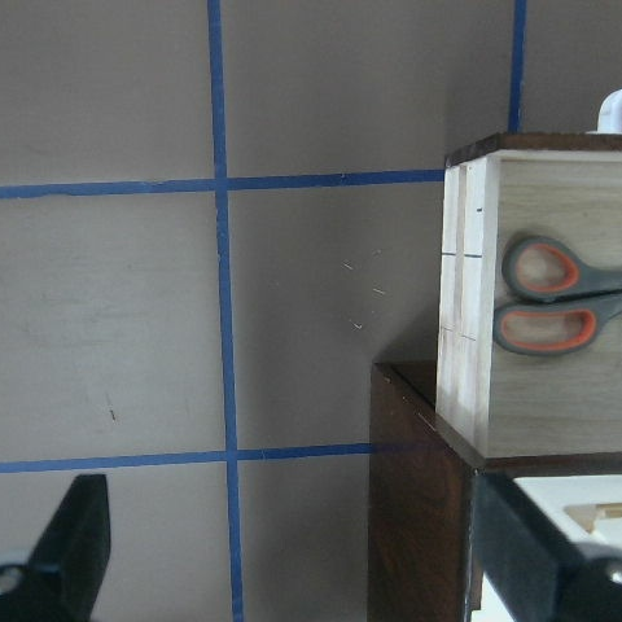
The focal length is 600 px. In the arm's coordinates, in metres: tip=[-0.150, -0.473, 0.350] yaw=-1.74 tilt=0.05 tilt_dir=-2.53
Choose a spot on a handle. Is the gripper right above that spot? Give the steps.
Handle: at (555, 329)
Going straight down, the gripper lands at: (241, 322)
Error right in the image ≈ 0.201 m
Error up in the image ≈ 0.013 m
Image right, in the arm's axes = (cos(yaw), sin(yaw)) = (cos(-1.74), sin(-1.74)) = (-0.168, -0.986)
Image up, in the arm's axes = (-sin(yaw), cos(yaw)) = (0.986, -0.168)
Move = error right × image right + error up × image up = 0.201 × (-0.168, -0.986) + 0.013 × (0.986, -0.168) = (-0.021, -0.200) m
New position = tip + move = (-0.150, -0.473) + (-0.021, -0.200) = (-0.171, -0.673) m
Distance to move = √((-0.021)² + (-0.200)²) = 0.201 m
Lined up (within 0.02 m)? 0.201 ≥ 0.02, so no
